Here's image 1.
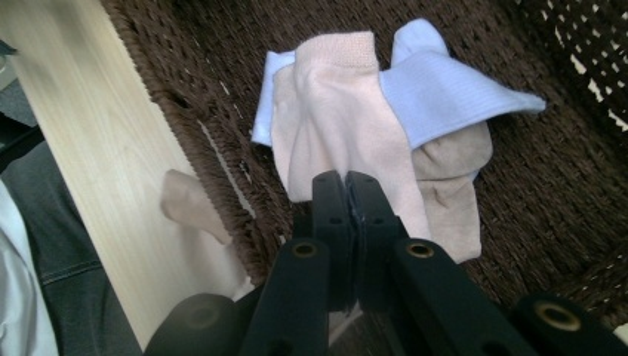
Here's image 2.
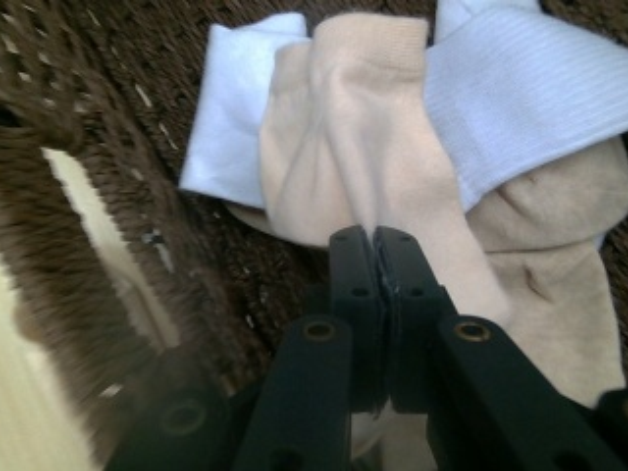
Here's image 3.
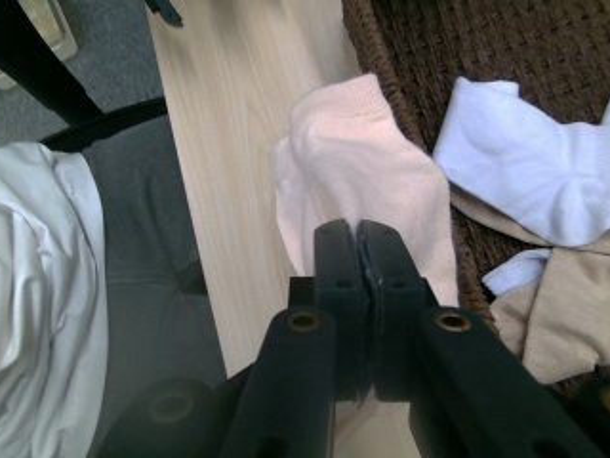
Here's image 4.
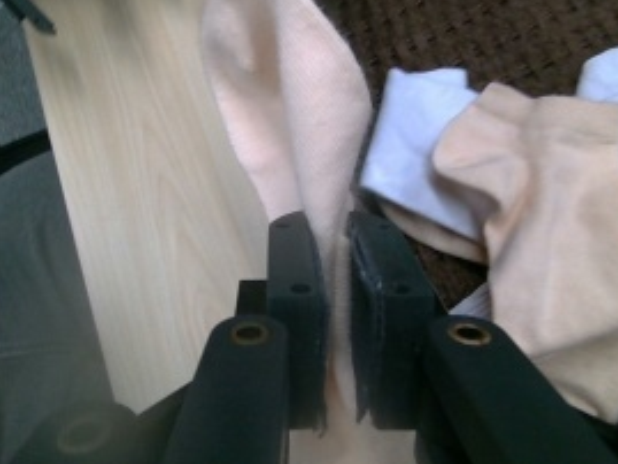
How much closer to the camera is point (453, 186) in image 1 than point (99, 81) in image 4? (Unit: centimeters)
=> 13 cm
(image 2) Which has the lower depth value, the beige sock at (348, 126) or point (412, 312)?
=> point (412, 312)
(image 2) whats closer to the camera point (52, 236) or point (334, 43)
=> point (52, 236)
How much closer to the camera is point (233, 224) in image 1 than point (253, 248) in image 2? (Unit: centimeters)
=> 4 cm
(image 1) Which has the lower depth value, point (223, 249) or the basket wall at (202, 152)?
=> the basket wall at (202, 152)
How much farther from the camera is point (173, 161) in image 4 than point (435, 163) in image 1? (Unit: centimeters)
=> 10 cm
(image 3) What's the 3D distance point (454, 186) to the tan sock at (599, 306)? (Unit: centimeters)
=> 11 cm
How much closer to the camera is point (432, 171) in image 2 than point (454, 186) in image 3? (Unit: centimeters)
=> 14 cm
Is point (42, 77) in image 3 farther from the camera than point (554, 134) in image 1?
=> yep
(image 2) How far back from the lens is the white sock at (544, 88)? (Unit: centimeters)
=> 15 cm
